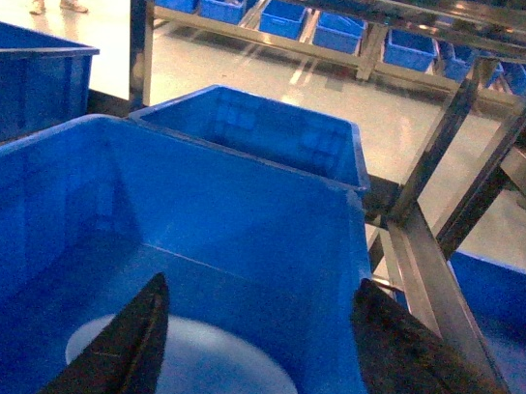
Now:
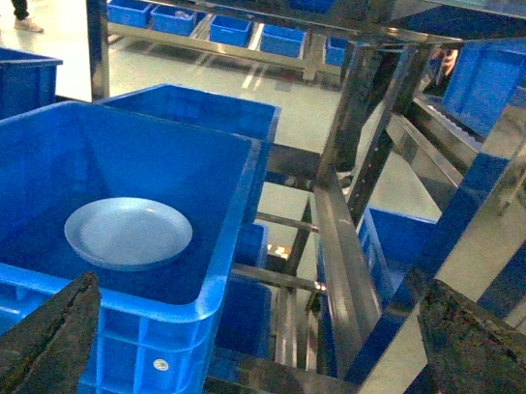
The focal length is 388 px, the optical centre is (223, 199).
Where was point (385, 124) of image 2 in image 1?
[501, 157]
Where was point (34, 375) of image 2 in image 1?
on the gripper
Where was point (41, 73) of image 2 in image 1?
[72, 64]
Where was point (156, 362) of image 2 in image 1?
out of view
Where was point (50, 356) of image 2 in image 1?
on the gripper
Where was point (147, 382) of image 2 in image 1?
out of view
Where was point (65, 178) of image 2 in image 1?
[85, 214]
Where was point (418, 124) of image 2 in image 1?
out of view
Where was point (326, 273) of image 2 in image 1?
hidden
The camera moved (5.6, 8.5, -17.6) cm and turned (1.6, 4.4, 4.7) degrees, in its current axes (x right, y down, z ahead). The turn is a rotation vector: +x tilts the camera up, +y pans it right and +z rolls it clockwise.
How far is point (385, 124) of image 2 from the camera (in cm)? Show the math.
Same point in image 1: (501, 157)
Lens distortion: small
With the camera's turn undone = (501, 157) rotated by (-1.6, -4.4, -4.7) degrees = (454, 149)
Shift in x = 454 - 385 = 69 px
Pixels from centre = 454 - 223 = 231 px
Depth = (focal length * move right - pixels from centre * move ahead) / shift = (388 * 5.6 - 231 * (-17.6)) / 69 = (2172.8 - (-4065.6)) / 69 = 6238.4 / 69 = 90.4 cm
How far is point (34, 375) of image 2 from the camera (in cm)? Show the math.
Same point in image 1: it moves with the camera, so can't triangulate
Depth by eye: about 7.0 cm
